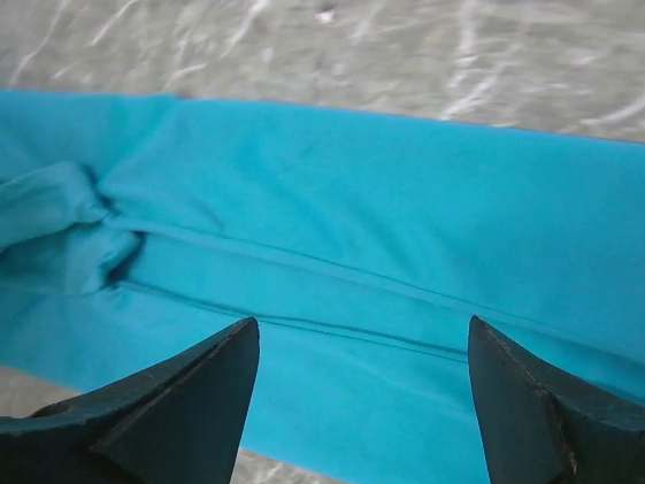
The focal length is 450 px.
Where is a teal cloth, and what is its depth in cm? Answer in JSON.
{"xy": [164, 219], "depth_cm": 32.4}
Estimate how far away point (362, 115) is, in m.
0.279
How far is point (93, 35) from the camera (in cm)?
34.4
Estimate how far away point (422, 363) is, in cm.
27.3
